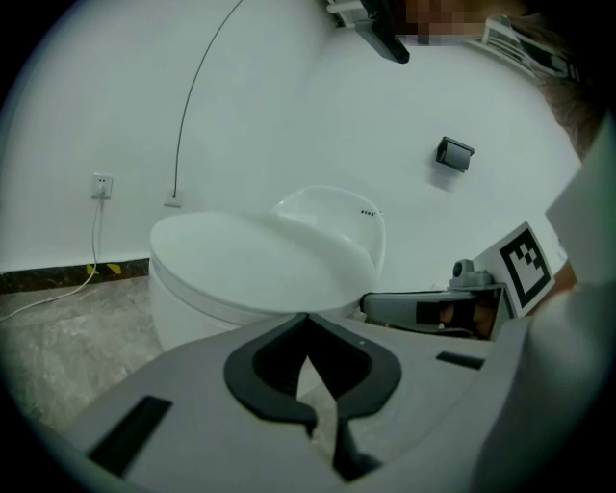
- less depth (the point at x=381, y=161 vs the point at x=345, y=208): The point at x=345, y=208
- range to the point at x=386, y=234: 706 mm
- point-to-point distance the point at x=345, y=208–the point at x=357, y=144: 540 mm
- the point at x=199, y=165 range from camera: 585 mm
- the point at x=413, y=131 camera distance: 594 mm
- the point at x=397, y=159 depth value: 655 mm
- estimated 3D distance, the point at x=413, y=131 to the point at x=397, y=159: 222 mm
